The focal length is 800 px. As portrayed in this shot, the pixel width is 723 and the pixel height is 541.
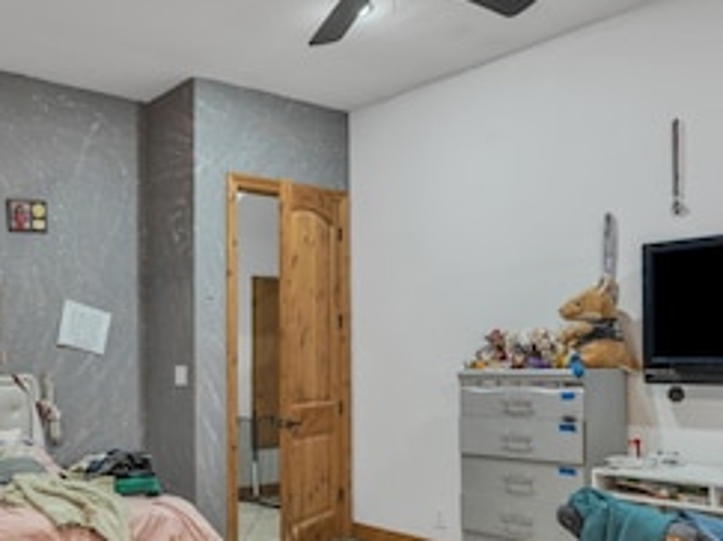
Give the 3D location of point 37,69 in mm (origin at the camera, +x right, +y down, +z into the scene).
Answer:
(-2013, -1220, 4916)

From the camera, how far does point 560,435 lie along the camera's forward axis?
4247mm

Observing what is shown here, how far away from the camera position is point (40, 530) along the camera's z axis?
2.62 metres

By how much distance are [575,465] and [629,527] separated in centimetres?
118

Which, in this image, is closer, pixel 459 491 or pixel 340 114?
pixel 459 491

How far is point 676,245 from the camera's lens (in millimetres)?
4359

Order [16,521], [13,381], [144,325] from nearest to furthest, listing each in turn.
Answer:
[16,521] → [13,381] → [144,325]

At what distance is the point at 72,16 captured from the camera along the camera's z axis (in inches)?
166

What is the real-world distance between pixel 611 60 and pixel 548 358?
5.21 feet

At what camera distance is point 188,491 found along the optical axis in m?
4.84

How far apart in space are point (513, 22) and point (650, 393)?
2078mm

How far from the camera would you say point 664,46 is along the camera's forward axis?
15.2 feet

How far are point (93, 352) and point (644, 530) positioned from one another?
347cm

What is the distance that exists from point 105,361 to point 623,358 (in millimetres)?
3077

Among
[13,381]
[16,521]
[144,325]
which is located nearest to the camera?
[16,521]

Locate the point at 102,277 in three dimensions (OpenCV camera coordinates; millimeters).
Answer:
(-1734, 49, 5181)

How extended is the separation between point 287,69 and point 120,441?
8.51ft

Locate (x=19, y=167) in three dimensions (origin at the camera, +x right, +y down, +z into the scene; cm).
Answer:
(-215, -64, 488)

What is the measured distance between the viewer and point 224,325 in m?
5.13

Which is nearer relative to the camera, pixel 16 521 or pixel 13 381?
pixel 16 521

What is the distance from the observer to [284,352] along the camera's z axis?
5.35 meters

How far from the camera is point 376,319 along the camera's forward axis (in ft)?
18.9

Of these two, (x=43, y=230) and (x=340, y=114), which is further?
(x=340, y=114)
